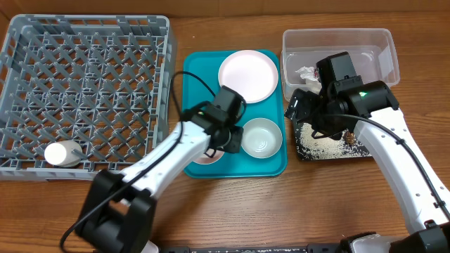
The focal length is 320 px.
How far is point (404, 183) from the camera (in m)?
0.437
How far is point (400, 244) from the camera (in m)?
0.444
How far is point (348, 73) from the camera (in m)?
0.568
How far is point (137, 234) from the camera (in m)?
0.430
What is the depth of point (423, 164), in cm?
44.3
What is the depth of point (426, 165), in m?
0.442
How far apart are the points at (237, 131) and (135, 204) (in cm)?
37.9
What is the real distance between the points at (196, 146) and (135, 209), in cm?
16.6
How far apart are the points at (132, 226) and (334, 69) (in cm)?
41.8
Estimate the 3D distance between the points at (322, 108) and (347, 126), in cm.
10.7
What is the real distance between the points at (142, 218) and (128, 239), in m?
0.039
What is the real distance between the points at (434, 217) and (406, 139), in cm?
11.3
